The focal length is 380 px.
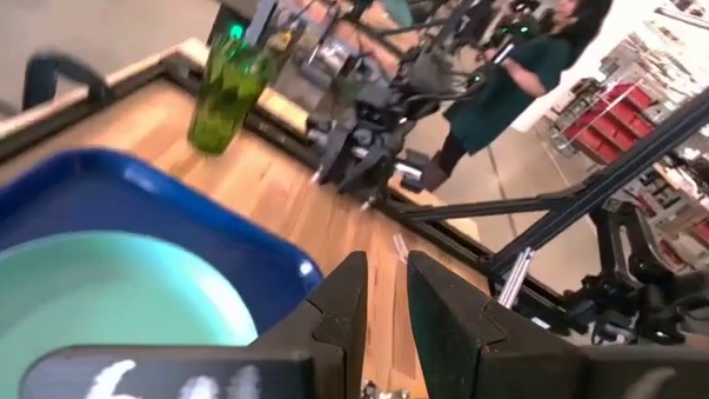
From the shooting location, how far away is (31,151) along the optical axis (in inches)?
16.74

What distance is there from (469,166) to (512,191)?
598 mm

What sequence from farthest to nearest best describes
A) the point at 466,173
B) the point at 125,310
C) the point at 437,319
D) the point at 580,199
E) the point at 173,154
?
1. the point at 466,173
2. the point at 580,199
3. the point at 173,154
4. the point at 125,310
5. the point at 437,319

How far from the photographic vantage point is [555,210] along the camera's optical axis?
698 mm

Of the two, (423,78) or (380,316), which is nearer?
(423,78)

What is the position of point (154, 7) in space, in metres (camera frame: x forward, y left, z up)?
(2.589, 1.361, 1.305)

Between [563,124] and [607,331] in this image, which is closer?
[607,331]

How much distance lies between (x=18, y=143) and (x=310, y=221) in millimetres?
373

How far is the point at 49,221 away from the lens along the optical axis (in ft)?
1.268

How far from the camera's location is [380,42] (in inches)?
67.87

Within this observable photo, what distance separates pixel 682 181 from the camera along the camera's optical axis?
16.067ft

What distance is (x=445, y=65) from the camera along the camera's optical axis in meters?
0.516

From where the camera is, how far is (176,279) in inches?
15.77

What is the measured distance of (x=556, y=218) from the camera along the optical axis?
70.4 centimetres

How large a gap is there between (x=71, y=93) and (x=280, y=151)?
31.7 centimetres

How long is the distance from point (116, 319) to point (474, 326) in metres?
0.387

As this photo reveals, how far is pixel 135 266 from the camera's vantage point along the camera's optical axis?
15.22 inches

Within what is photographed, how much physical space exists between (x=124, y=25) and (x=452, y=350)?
2.783m

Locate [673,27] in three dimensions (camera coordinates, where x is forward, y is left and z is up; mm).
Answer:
(4418, -3734, 2012)

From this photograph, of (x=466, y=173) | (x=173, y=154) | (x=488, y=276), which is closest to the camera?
(x=173, y=154)

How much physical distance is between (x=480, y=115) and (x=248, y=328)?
1750 mm

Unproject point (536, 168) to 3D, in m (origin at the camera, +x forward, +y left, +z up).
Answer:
(5.031, -2.421, 0.406)
